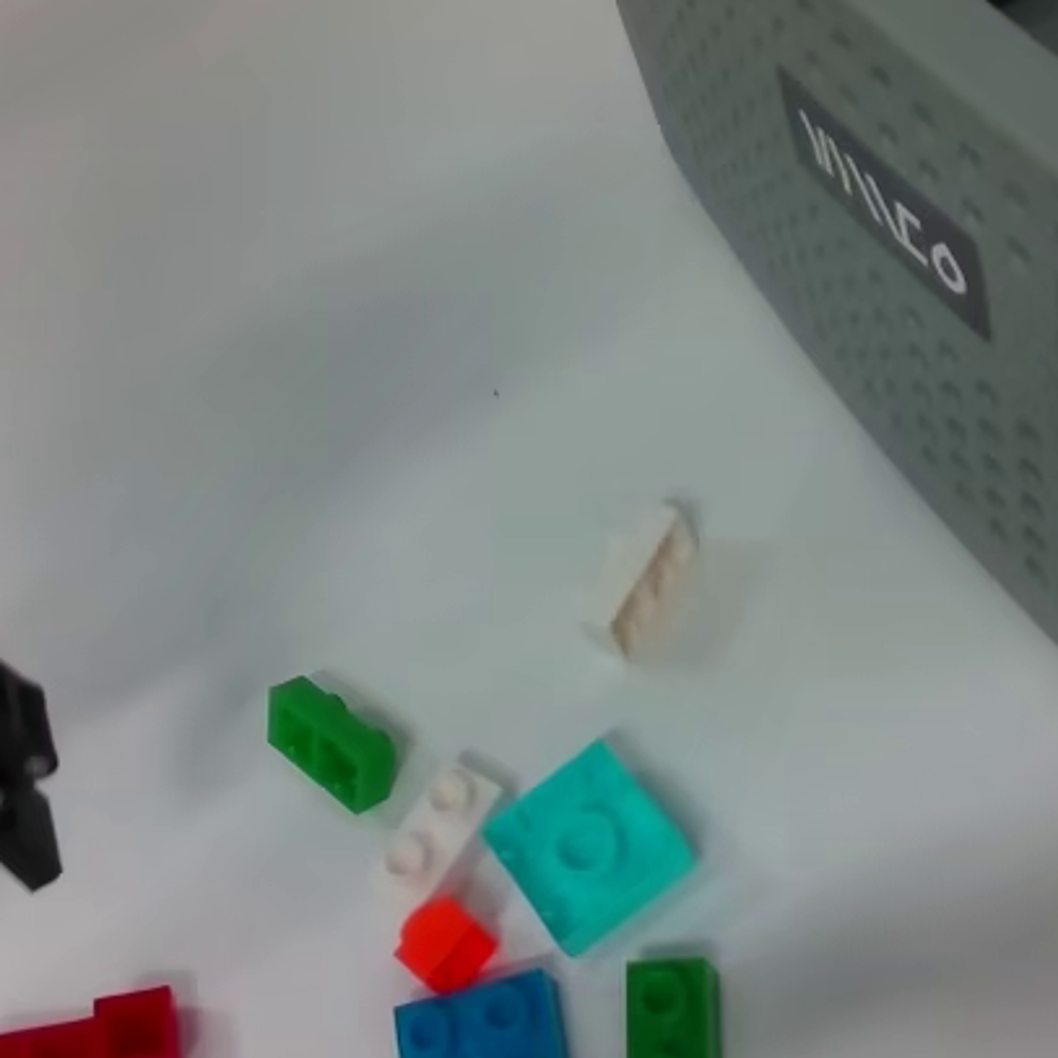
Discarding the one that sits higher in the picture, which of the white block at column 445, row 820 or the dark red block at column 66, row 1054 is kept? the dark red block
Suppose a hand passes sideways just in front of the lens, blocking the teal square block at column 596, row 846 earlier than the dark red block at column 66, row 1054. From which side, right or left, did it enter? right
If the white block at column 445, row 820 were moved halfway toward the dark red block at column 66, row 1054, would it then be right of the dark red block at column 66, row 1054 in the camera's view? yes
